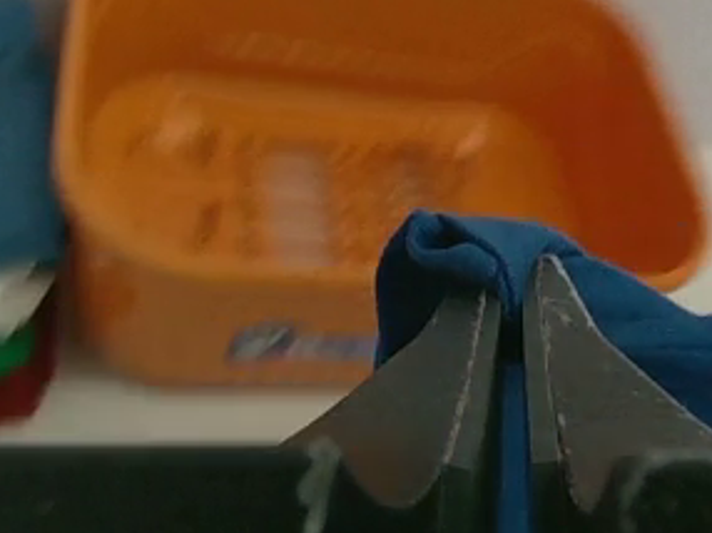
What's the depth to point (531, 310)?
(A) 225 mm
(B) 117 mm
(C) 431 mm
(B)
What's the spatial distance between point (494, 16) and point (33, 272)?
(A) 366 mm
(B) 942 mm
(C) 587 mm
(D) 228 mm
(A)
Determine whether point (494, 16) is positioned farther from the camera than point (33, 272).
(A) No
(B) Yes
(B)
